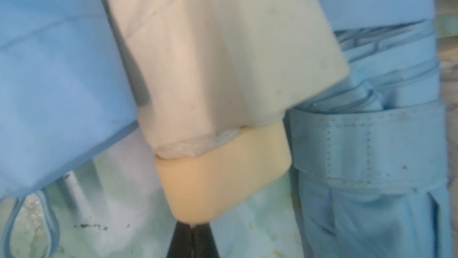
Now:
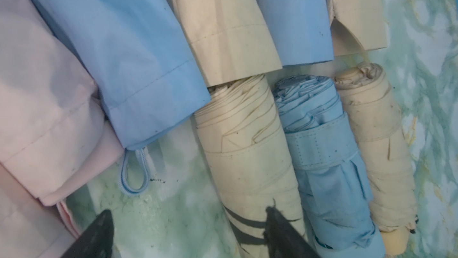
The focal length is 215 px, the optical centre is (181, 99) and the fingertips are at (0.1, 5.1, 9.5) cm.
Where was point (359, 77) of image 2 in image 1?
out of view
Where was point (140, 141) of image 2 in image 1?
[17, 189]
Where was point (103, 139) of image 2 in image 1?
out of view
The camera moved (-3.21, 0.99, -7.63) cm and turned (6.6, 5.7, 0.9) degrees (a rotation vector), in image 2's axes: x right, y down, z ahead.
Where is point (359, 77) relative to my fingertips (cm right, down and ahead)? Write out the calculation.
Same point in image 1: out of view, so can't triangulate
Depth by eye ≈ 18.0 cm
Right of the camera = (x − centre x) × depth ÷ focal length = (359 − 181) × 18.0 ÷ 215 = 14.9 cm
Down from the camera = (y − centre y) × depth ÷ focal length = (77 − 99) × 18.0 ÷ 215 = -1.8 cm
From the fingertips = (right, down, depth) − fingertips = (14.9, -1.8, 18.0) − (0.1, 5.1, 9.5) = (14.8, -6.9, 8.5) cm
Between the fingers? no
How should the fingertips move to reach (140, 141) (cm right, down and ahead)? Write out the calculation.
Same point in image 1: (17, 189)
Lens distortion: small
Without the rotation = (17, 189) rotated by (-6.6, -5.7, -0.9) degrees = (-30, 233)
Parallax in x = -30 − 140 = -170 px
Pixels from centre = -30 − 181 = -211 px
Depth = (focal length × move right − pixels from centre × move ahead) ÷ parallax = (215 × (-3.21) − (-211) × (-7.63)) ÷ (-170) = (-690.15 − 1609.93) ÷ (-170) = -2300.08 ÷ (-170) = 13.5 cm
Right of the camera ≈ -2.6 cm
Down from the camera ≈ 2.4 cm
From the fingertips = (right, down, depth) − fingertips = (-2.6, 2.4, 13.5) − (0.1, 5.1, 9.5) = (-2.7, -2.7, 4.0) cm
Between the fingers? no
